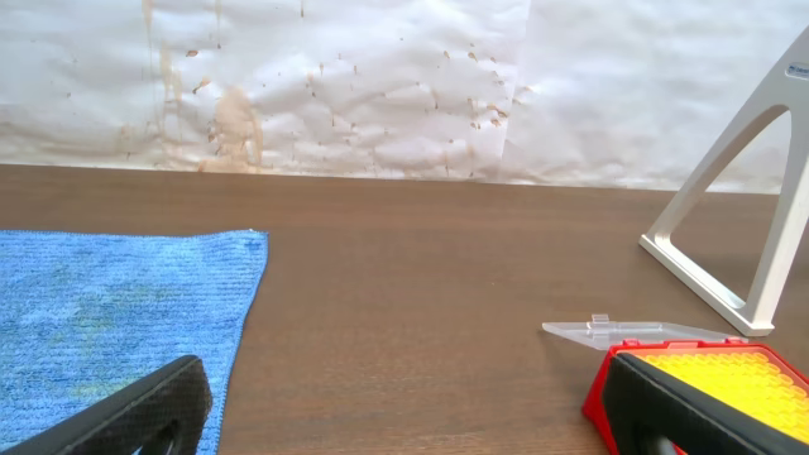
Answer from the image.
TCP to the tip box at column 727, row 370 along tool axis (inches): 5.4
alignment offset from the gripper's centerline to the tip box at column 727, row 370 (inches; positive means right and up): (8.1, -4.9)
